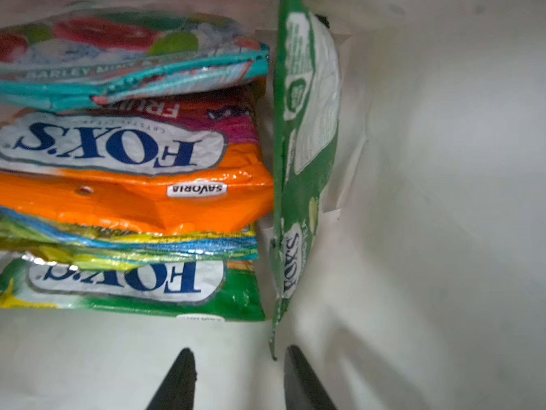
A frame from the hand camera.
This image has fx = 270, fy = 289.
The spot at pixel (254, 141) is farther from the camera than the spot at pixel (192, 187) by 0.02 meters.
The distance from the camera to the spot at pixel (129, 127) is 0.12 meters.
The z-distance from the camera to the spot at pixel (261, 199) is 0.12 meters.
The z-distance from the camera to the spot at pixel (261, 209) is 0.12 meters.
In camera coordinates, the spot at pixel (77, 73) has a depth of 0.10 meters.
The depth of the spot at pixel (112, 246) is 0.11 meters.
